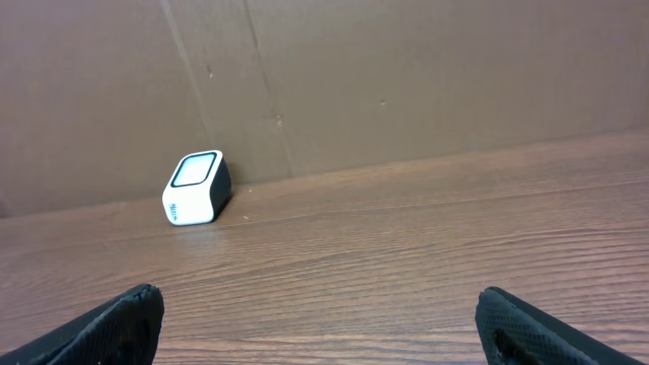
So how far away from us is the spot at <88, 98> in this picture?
Around 64.8 cm.
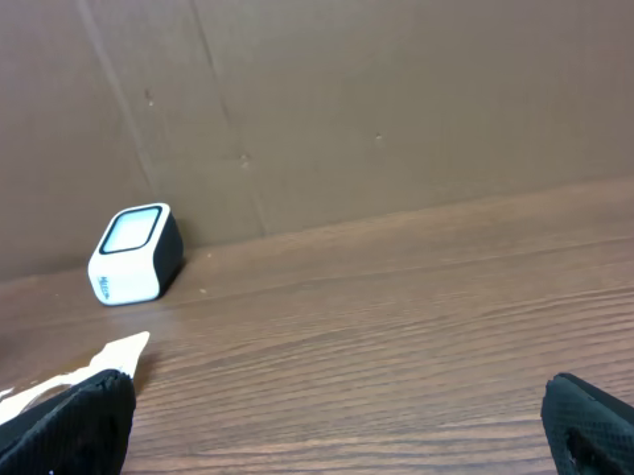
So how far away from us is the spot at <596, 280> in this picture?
Around 38.4 cm.
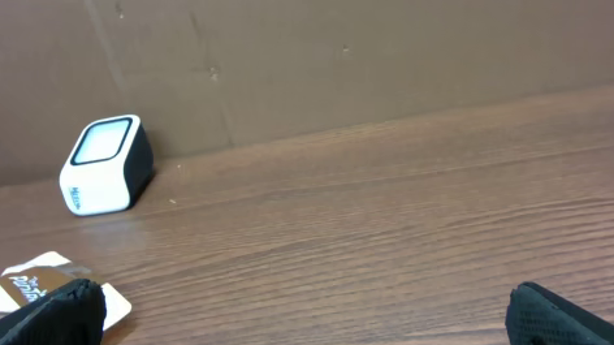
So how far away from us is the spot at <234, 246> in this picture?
Around 43.0 cm.
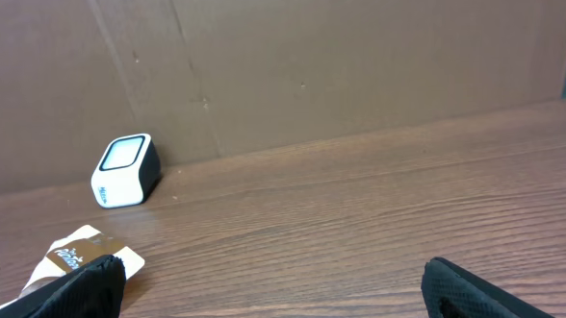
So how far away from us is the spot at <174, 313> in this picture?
Around 31.4 cm.
